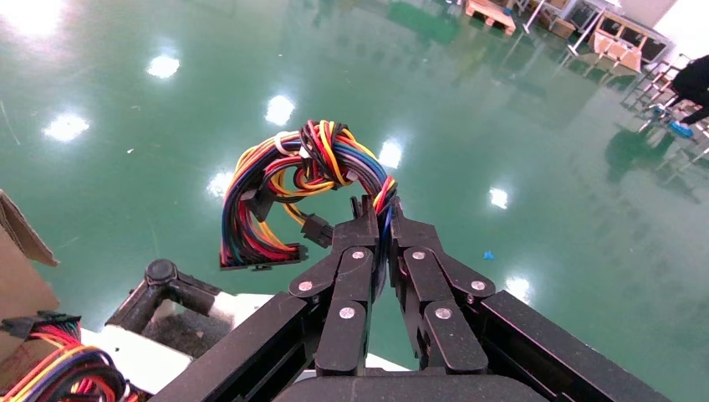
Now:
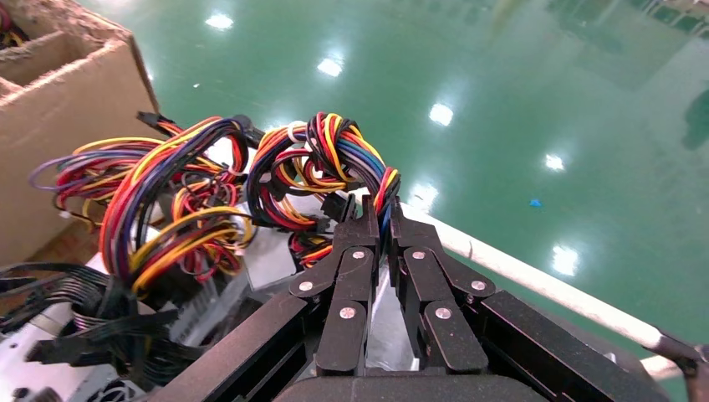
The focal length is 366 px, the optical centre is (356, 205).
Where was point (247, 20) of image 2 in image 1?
[188, 79]
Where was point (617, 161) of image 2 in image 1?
[555, 203]
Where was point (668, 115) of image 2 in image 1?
[592, 157]
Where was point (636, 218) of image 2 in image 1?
[579, 259]
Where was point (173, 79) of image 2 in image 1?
[102, 145]
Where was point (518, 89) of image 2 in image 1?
[461, 138]
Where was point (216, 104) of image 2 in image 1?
[153, 171]
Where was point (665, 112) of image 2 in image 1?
[589, 154]
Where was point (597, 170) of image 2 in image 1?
[539, 214]
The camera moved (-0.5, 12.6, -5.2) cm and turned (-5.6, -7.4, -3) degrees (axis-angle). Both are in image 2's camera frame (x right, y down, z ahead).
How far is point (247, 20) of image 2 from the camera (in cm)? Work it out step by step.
Same point in image 1: (188, 79)
Lens distortion: small
Without the rotation = (188, 79) rotated by (5.6, 7.4, 3) degrees = (245, 37)
Parallax in y = 37 - 20 = 17 px
Pixels from centre = 37 - 205 = -168 px
Depth = (focal length * move down - pixels from centre * move ahead) / parallax = (366 * 12.6 - (-168) * (-5.2)) / 17 = (4611.6 - 873.6) / 17 = 3738 / 17 = 219.9 cm
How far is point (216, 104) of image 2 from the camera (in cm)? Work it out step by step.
Same point in image 1: (153, 171)
Lens distortion: small
Without the rotation = (153, 171) rotated by (5.6, 7.4, 3) degrees = (211, 129)
Parallax in y = 129 - 104 = 25 px
Pixels from centre = 129 - 205 = -76 px
Depth = (focal length * move down - pixels from centre * move ahead) / parallax = (366 * 12.6 - (-76) * (-5.2)) / 25 = (4611.6 - 395.2) / 25 = 4216.4 / 25 = 168.7 cm
